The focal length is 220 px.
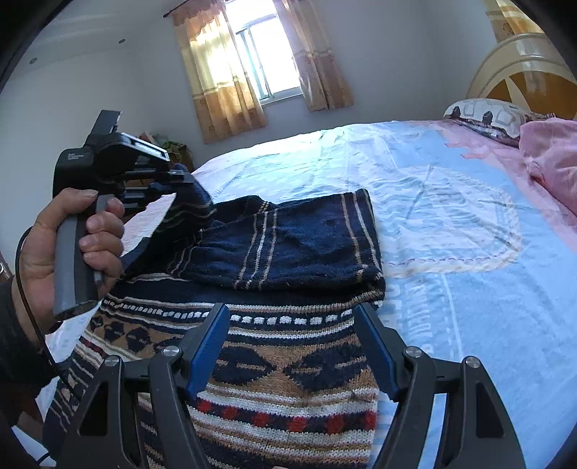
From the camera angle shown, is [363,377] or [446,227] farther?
[446,227]

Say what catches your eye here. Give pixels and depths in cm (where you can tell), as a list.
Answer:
- pink blanket (551, 155)
- patterned pillow (494, 115)
- curtained window (266, 68)
- bed sheet (450, 231): 22.8 cm
- small knitted sweater (288, 364): 14.9 cm

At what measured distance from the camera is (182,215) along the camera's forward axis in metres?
0.299

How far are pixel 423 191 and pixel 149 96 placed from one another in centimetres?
306.6

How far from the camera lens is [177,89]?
1.783 metres

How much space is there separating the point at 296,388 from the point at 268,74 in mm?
2359

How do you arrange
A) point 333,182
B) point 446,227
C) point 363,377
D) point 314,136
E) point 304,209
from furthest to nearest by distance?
point 314,136 > point 333,182 > point 304,209 > point 446,227 > point 363,377

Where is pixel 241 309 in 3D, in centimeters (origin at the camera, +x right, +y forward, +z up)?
(-4.9, 21.5, -6.2)

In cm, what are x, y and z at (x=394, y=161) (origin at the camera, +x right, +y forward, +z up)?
(24.6, 45.6, 20.6)

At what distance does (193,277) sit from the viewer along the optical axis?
281 mm

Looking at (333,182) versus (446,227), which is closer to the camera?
(446,227)

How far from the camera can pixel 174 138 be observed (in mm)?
2160

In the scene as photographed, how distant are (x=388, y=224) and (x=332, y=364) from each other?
208mm

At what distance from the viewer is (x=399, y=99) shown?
147.2cm

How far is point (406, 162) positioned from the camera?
1.422ft

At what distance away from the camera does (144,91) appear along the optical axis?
1.791m

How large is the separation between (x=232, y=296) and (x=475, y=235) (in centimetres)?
30.6

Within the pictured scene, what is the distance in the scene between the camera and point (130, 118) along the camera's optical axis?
1.823 m
